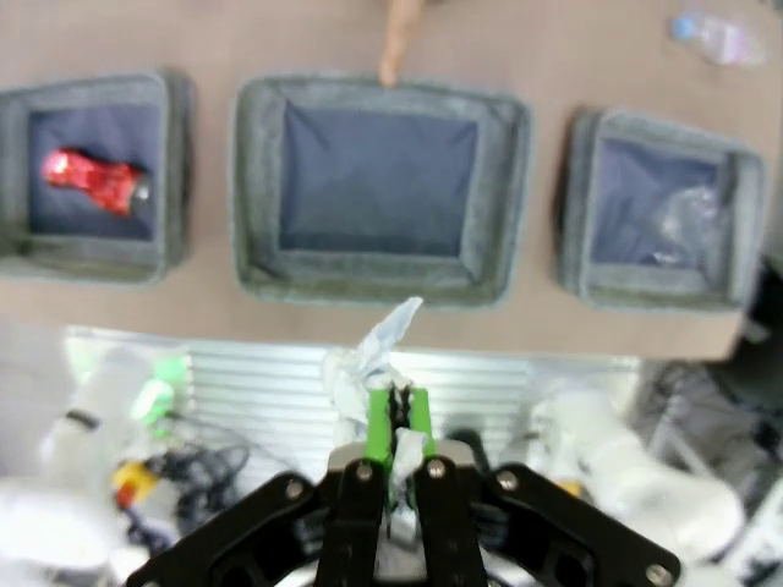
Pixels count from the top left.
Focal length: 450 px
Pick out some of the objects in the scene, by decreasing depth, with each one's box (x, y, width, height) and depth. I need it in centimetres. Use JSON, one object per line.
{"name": "gray fabric bin", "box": [559, 110, 208, 202], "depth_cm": 50.4}
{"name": "gray fabric bin", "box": [229, 75, 303, 232], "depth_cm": 47.3}
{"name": "gray fabric bin", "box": [0, 71, 193, 215], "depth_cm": 41.7}
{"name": "crushed red can", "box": [42, 149, 107, 67], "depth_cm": 40.6}
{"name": "clear plastic bottle", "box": [670, 10, 95, 57], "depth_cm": 37.8}

